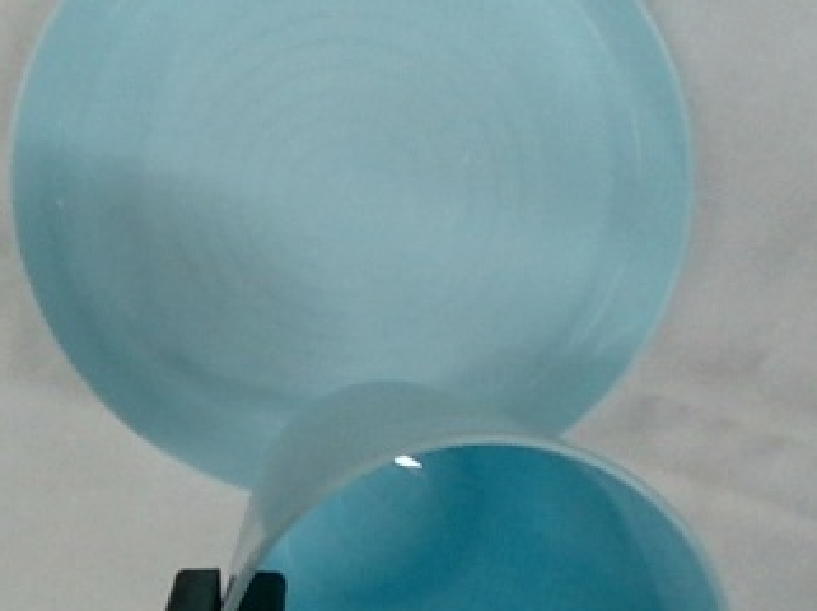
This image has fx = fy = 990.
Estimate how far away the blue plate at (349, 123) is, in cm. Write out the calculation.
True span ≈ 18.5 cm
Opposite edges: (16, 209), (678, 99)
Span in pixels = √((678 - 16)² + (209 - 99)²) = 671 px
Distance = focal length · true span / span in pixels = 990 · 18.5 / 671 = 27.3 cm
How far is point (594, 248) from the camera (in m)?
0.279
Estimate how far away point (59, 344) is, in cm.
29.4
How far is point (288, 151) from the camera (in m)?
0.280
